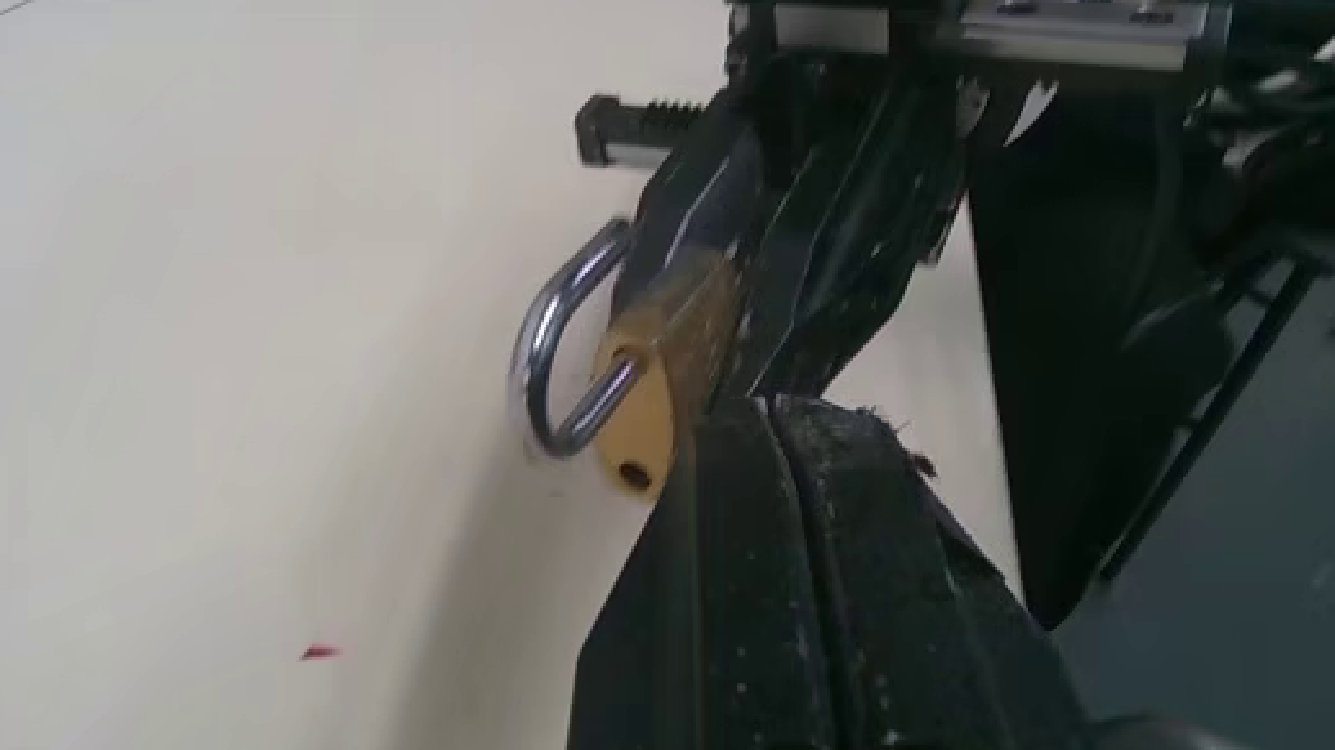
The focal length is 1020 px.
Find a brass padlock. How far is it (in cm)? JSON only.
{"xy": [673, 331], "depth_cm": 11.6}
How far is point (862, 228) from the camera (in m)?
0.141
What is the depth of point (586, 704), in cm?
6.6
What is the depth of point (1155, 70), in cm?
14.6
